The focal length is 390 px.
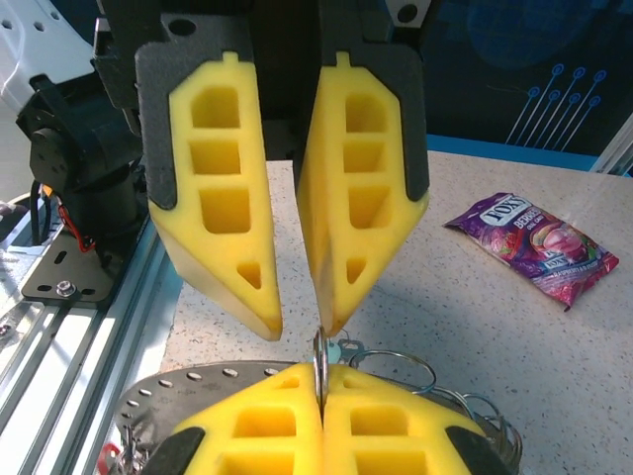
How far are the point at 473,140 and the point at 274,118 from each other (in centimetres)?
63.8

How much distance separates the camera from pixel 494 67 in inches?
23.55

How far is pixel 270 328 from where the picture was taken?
8.4 cm

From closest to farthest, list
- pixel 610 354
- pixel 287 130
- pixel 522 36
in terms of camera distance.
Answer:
pixel 287 130 → pixel 610 354 → pixel 522 36

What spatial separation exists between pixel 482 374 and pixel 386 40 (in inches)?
12.52

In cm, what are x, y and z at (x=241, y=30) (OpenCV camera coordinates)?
(-1.8, -5.1, 9.2)

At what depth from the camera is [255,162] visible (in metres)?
0.086

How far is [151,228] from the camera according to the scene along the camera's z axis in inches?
15.75

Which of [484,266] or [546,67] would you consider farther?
[546,67]

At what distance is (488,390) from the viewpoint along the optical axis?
0.327m

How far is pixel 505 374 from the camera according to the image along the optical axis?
1.119 ft

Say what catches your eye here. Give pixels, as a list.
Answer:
- keyring (320, 365)

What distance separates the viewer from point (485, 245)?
1.469ft

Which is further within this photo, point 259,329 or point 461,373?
point 461,373

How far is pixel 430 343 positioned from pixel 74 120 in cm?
33.9

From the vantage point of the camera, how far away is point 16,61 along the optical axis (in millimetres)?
261

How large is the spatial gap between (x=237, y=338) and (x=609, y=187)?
639 mm

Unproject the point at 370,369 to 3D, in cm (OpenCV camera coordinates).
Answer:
(4.4, 10.7, 32.4)
